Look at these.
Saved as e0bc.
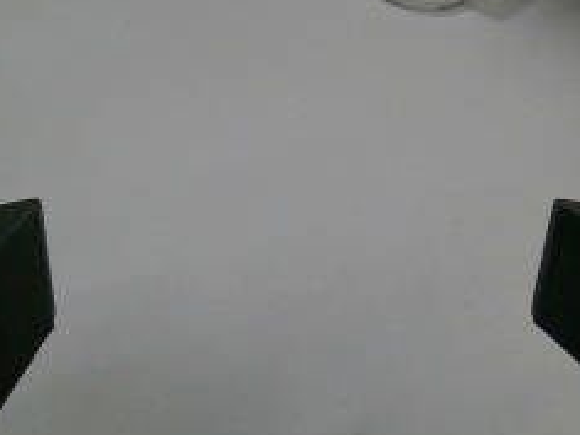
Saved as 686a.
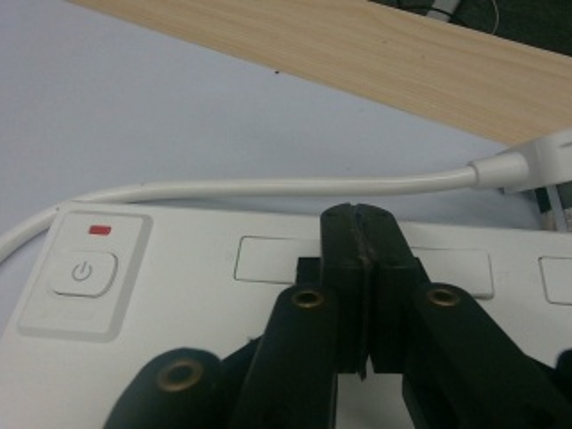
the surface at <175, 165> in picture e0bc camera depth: 205 millimetres
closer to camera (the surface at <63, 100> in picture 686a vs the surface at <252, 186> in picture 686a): the surface at <252, 186> in picture 686a
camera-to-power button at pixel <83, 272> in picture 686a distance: 117 millimetres
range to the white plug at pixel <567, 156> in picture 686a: 112 millimetres
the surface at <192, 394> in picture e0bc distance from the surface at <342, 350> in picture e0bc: 48 millimetres
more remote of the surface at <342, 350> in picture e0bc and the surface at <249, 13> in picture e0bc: the surface at <249, 13> in picture e0bc
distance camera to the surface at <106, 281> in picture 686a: 115 millimetres
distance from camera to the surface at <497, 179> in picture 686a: 126 millimetres
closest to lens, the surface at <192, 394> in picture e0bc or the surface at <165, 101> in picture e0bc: the surface at <192, 394> in picture e0bc
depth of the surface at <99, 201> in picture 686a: 152 millimetres
